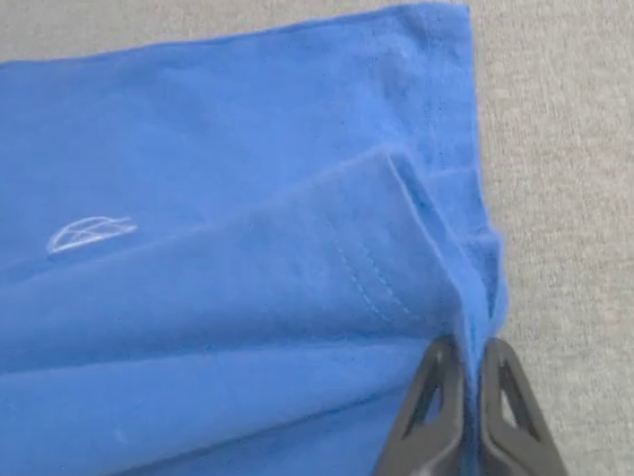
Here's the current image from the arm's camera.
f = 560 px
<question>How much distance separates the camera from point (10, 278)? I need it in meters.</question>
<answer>~0.221m</answer>
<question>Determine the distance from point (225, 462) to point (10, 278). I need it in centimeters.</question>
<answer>~10.6cm</answer>
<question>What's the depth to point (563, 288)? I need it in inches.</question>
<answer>~6.7in</answer>
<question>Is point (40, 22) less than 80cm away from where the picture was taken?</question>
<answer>Yep</answer>
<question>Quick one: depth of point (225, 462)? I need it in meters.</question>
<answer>~0.169m</answer>
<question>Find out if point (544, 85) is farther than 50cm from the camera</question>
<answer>Nope</answer>
